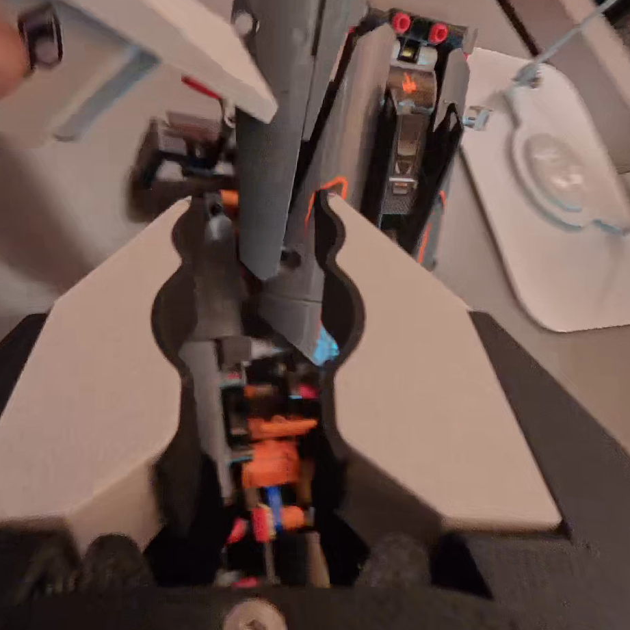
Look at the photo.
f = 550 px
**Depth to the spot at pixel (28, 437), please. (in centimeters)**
It's roughly 7.0 cm from the lens.

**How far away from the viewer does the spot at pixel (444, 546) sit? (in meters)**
Depth: 0.069 m.

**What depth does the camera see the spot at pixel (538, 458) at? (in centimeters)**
It's 7.6 cm away.

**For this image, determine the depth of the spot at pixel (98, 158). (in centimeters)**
Its depth is about 23.2 cm.

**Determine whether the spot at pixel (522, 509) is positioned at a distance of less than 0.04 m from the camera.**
No

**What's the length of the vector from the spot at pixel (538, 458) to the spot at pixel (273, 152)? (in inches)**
Estimated: 4.2 in.

